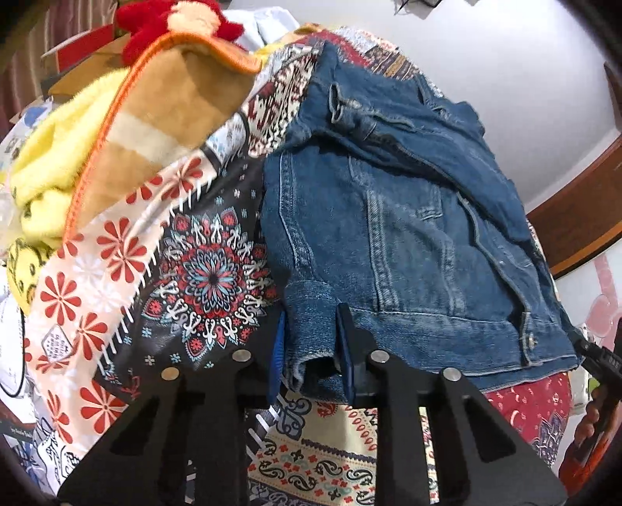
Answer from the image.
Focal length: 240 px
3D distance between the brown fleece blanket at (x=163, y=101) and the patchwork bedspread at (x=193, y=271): 0.121 metres
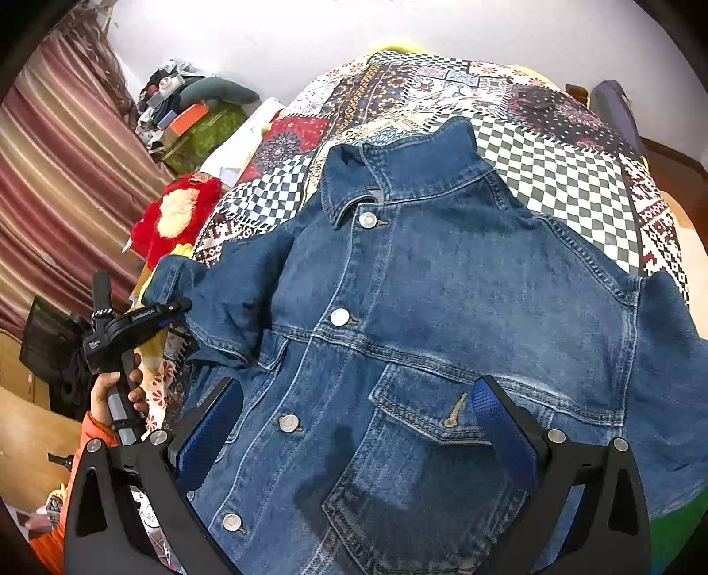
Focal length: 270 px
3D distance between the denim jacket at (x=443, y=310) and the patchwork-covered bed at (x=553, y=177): 0.214 metres
